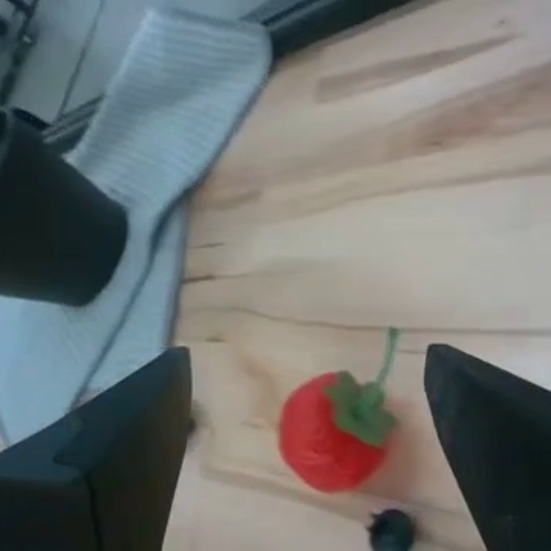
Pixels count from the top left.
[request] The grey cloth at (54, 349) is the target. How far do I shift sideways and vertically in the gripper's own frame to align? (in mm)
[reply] Left: 159 millimeters; down: 117 millimeters
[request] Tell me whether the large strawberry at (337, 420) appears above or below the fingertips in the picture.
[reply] Below
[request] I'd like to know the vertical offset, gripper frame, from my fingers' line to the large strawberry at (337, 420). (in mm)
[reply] Down: 43 millimeters
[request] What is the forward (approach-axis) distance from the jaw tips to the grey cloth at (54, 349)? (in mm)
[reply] About 218 millimeters
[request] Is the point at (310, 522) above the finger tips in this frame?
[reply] No
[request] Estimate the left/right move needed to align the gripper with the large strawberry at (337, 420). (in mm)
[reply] Right: 14 millimeters
